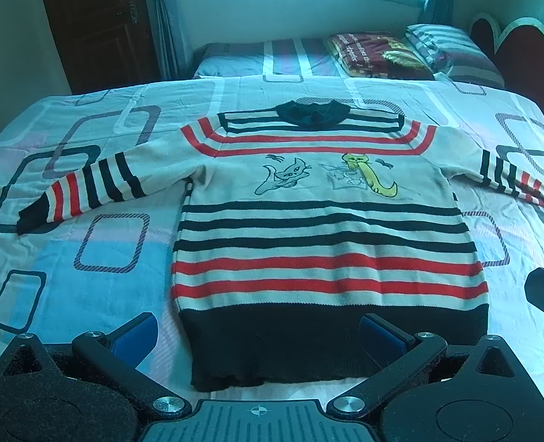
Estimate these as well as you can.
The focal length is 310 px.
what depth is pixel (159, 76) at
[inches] 81.4 inches
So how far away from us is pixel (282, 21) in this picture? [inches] 72.6 inches
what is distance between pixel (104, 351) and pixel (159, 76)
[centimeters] 243.8 centimeters
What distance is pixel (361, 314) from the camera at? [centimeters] 33.7 centimeters
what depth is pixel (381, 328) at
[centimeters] 11.5 centimeters
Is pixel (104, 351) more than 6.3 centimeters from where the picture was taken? Yes
